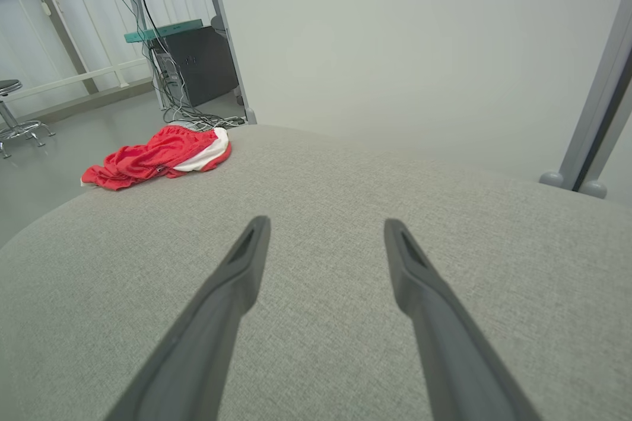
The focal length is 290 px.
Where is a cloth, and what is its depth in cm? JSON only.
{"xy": [182, 150], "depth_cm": 43.2}
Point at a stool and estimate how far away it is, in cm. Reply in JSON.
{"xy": [13, 132], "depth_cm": 210.9}
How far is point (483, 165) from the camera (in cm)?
63.3
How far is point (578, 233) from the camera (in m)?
0.258
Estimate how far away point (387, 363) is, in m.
0.182
